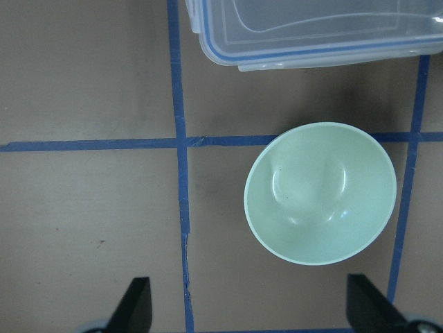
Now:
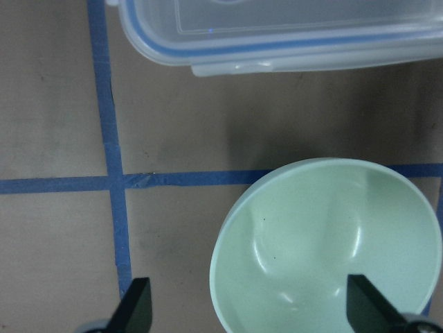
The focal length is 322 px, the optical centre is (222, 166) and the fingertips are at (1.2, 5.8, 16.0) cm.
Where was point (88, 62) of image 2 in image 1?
[167, 63]
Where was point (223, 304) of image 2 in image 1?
[254, 223]
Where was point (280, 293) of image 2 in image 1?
[290, 221]
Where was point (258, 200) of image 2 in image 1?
[275, 154]
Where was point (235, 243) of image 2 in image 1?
[260, 184]
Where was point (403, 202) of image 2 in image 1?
[373, 157]
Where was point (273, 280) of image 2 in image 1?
[285, 212]
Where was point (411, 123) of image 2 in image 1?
[384, 103]
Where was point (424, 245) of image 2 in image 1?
[385, 188]
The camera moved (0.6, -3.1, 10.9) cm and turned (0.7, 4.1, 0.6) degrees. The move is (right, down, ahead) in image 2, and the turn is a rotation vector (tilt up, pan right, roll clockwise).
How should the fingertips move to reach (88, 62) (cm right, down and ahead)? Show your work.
Same point in image 1: (167, 63)
Lens distortion: small
With the camera's turn undone = (167, 63) rotated by (-0.7, -4.1, -0.6) degrees = (142, 67)
Shift in x = 142 − 88 = 54 px
Pixels from centre = 142 − 222 = -80 px
Depth = (focal length × move right − pixels from centre × move ahead) ÷ shift = (322 × 0.6 − (-80) × 10.9) ÷ 54 = (193.2 − (-872)) ÷ 54 = 1065.2 ÷ 54 = 19.7 cm
Right of the camera = (x − centre x) × depth ÷ focal length = (88 − 222) × 19.7 ÷ 322 = -8.2 cm
Down from the camera = (y − centre y) × depth ÷ focal length = (62 − 166) × 19.7 ÷ 322 = -6.4 cm
Offset = (right, down, depth) − fingertips = (-8.2, -6.4, 19.7) − (1.2, 5.8, 16.0) = (-9.4, -12.2, 3.7) cm
Between the fingers? no
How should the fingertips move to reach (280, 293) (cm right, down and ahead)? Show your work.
Same point in image 1: (290, 221)
Lens distortion: small
With the camera's turn undone = (290, 221) rotated by (-0.7, -4.1, -0.6) degrees = (267, 224)
Shift in y = 224 − 293 = -69 px
Pixels from centre = 224 − 166 = 58 px
Depth = (focal length × move down − pixels from centre × move ahead) ÷ shift = (322 × (-3.1) − 58 × 10.9) ÷ (-69) = (-998.2 − 632.2) ÷ (-69) = -1630.4 ÷ (-69) = 23.6 cm
Right of the camera = (x − centre x) × depth ÷ focal length = (280 − 222) × 23.6 ÷ 322 = 4.3 cm
Down from the camera = (y − centre y) × depth ÷ focal length = (293 − 166) × 23.6 ÷ 322 = 9.3 cm
Offset = (right, down, depth) − fingertips = (4.3, 9.3, 23.6) − (1.2, 5.8, 16.0) = (3.1, 3.5, 7.6) cm
Between the fingers? no
